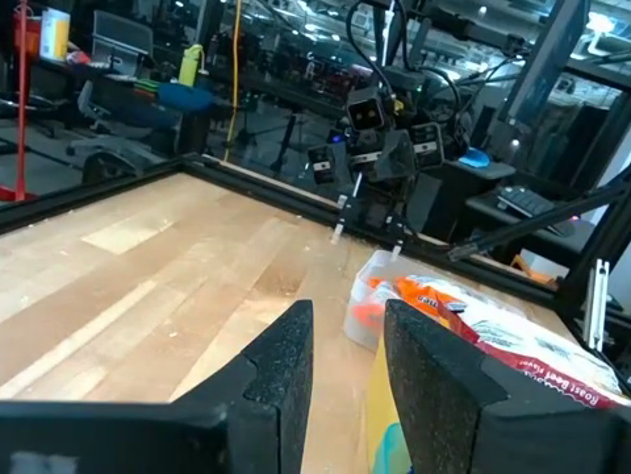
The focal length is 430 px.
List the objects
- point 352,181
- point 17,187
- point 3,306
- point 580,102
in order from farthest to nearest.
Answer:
point 580,102, point 17,187, point 352,181, point 3,306

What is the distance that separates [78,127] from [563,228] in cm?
337.9

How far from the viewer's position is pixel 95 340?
33.0cm

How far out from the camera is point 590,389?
0.275 meters

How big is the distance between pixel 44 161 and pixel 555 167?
14.258ft

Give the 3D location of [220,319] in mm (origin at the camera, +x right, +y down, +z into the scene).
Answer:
(-93, 80, 410)

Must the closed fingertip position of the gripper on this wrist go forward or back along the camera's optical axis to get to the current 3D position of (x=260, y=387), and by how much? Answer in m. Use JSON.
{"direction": "back", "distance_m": 0.048}

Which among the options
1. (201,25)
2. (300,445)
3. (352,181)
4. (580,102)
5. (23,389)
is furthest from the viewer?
(580,102)

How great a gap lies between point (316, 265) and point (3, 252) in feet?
1.191

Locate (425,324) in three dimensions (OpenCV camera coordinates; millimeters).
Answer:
(23, 18, 89)

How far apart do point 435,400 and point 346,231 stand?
2.292 feet

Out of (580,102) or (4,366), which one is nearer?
(4,366)

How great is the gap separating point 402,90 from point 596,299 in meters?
0.454

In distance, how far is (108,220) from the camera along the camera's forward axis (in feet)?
1.710

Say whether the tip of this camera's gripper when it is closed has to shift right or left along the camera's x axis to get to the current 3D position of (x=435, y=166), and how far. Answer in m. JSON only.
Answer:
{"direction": "right", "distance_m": 0.150}

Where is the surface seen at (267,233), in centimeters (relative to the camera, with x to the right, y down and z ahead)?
(-7.4, -0.5, 65.2)

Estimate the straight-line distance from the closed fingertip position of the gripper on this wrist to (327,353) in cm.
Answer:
32.4

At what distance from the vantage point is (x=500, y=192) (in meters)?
1.210

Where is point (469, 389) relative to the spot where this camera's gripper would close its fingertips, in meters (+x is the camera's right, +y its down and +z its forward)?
(0.015, 0.002, -0.047)

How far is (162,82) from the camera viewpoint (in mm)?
2170

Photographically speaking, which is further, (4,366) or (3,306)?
(3,306)

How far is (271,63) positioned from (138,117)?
1.229 meters

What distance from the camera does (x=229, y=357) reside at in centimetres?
36.4

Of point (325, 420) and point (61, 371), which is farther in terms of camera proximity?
point (325, 420)

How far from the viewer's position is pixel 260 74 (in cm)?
308.7

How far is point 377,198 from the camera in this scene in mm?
750

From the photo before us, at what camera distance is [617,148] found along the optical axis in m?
3.962
